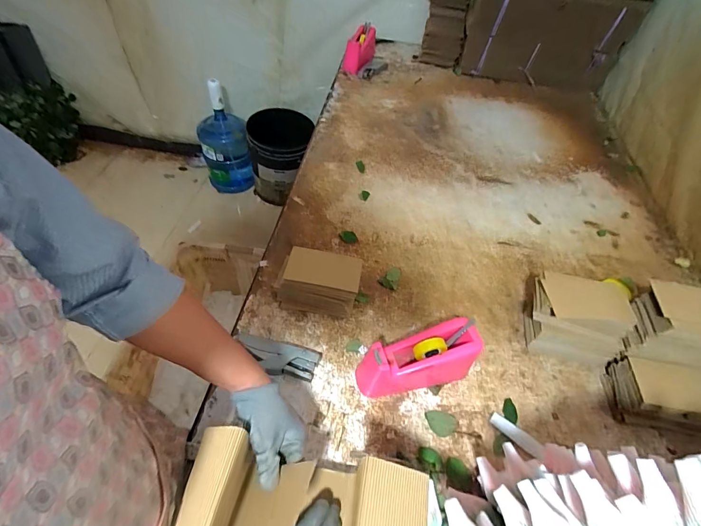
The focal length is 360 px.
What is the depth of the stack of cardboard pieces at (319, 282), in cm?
68.6
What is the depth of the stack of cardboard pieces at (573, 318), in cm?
65.5
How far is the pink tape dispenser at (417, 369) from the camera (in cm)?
60.8
